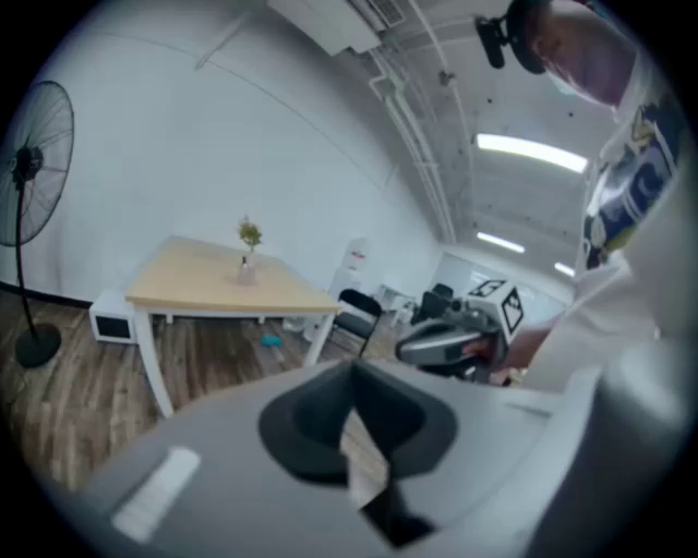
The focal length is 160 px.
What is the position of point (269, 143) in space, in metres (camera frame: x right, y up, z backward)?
(-0.693, 1.169, -1.088)

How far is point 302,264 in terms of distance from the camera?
1838 mm

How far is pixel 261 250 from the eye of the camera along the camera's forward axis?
4.715 feet

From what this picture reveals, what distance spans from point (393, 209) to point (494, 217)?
11.209 feet

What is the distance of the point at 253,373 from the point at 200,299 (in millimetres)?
883

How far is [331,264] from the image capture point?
2150 millimetres

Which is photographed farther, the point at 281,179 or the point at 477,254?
the point at 477,254

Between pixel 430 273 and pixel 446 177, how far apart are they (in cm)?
286.4

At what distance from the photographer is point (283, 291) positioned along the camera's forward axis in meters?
0.83

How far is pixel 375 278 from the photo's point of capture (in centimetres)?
307.3

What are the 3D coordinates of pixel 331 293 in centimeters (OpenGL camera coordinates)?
(-27.3, -20.8, -226.9)

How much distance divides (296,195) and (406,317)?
131.21 inches

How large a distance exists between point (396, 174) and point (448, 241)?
10.424 feet

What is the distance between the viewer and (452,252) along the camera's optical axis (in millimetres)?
4714

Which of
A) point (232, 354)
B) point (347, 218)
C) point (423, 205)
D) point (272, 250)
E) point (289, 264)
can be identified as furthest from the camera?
point (423, 205)

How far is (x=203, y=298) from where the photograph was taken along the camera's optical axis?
459 mm

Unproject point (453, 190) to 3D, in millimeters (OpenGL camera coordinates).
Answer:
(2536, 2201, -3386)

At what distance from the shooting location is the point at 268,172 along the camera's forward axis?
47.38 inches

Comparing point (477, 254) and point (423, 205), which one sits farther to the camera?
point (477, 254)

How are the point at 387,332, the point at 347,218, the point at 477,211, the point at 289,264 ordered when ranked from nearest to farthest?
the point at 289,264, the point at 347,218, the point at 387,332, the point at 477,211

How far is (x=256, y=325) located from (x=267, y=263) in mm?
770

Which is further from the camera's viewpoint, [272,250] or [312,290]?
[272,250]

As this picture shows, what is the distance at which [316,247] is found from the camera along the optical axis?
6.221 ft
